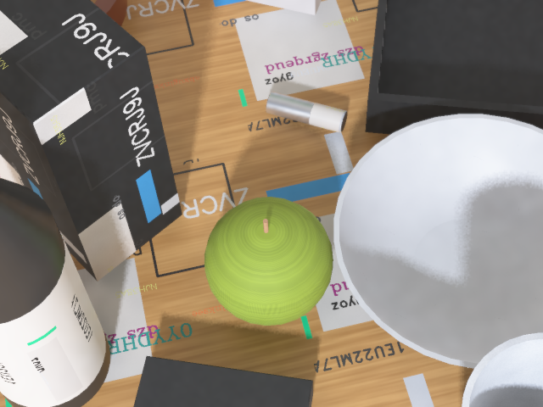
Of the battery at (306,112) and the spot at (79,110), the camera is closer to the spot at (79,110).
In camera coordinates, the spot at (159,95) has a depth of 645 millimetres.
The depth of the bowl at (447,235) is 576 millimetres.
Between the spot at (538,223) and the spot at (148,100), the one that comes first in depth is the spot at (148,100).
